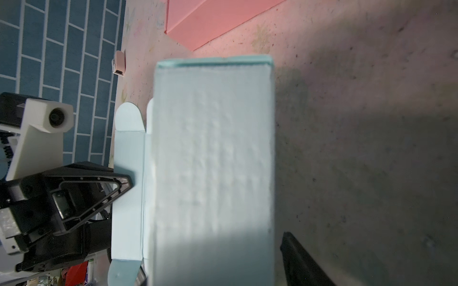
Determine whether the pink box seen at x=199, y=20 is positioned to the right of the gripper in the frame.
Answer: No
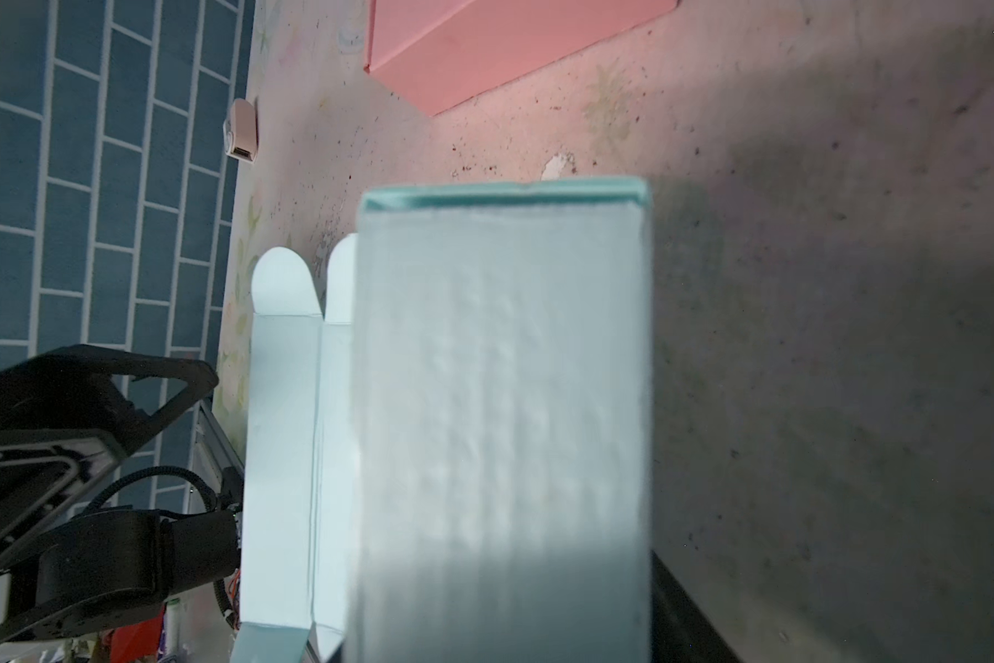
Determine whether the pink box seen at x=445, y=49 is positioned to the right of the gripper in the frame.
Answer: No
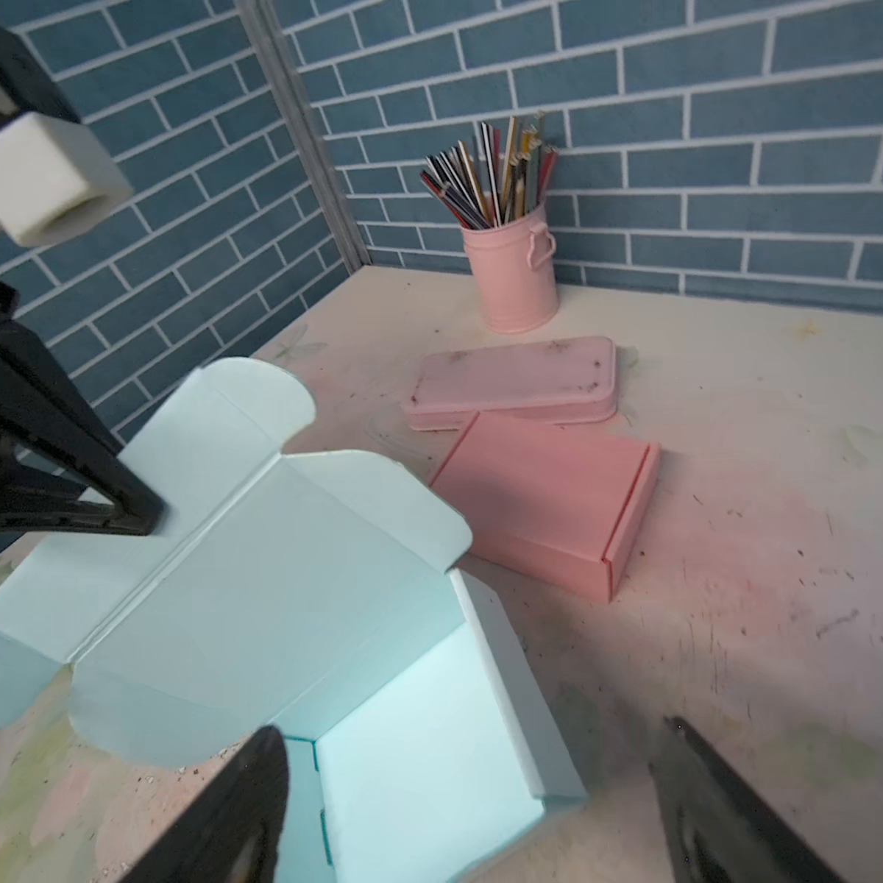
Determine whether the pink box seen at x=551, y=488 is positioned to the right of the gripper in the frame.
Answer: Yes
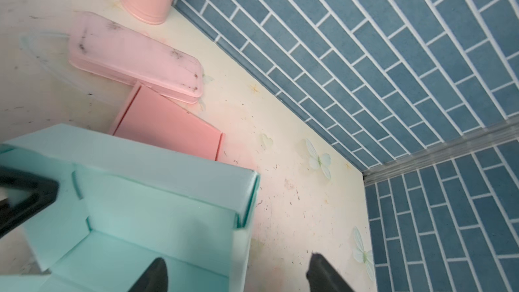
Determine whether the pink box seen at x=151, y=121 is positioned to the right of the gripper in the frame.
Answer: No
